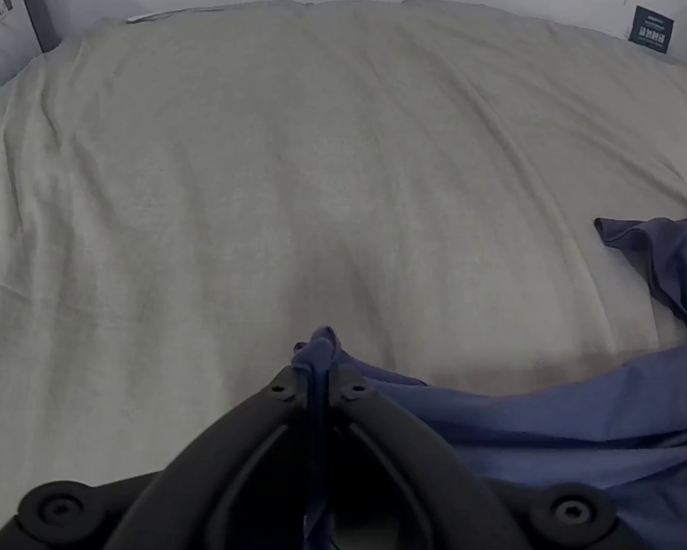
the point at (290, 55) z distance from camera = 41.6 cm
the point at (144, 341) z distance from camera = 18.8 cm
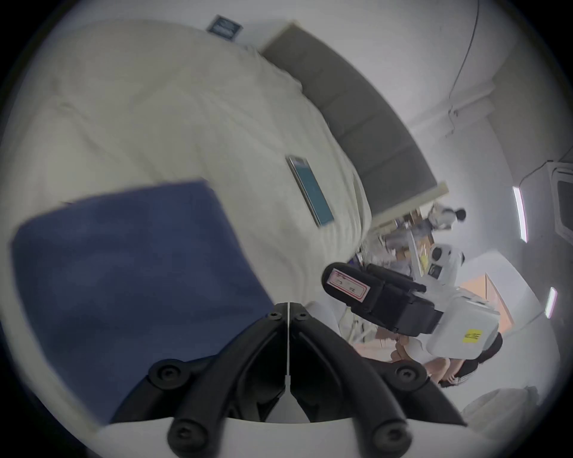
the point at (274, 258) z distance from camera = 22.9 cm
the point at (244, 348) z distance from camera = 6.0 cm
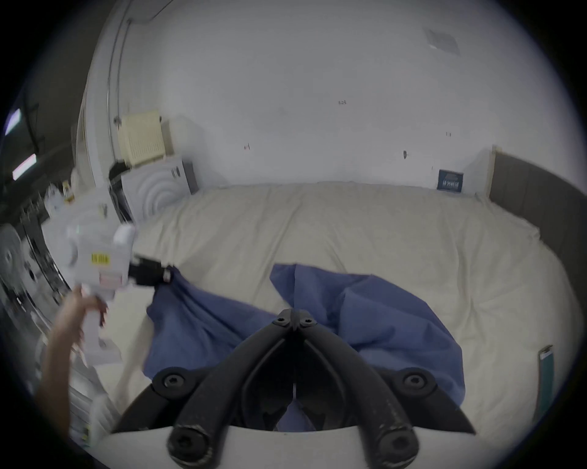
the point at (347, 169) z distance from camera = 92.3 cm
the point at (292, 103) z distance from camera = 82.4 cm
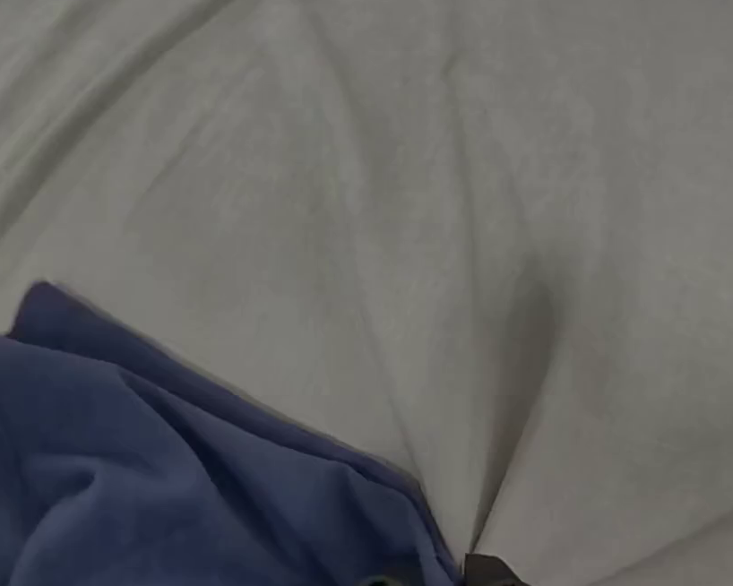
the point at (135, 555) z distance from camera = 10.9 cm
the point at (625, 81) z distance from camera = 22.7 cm
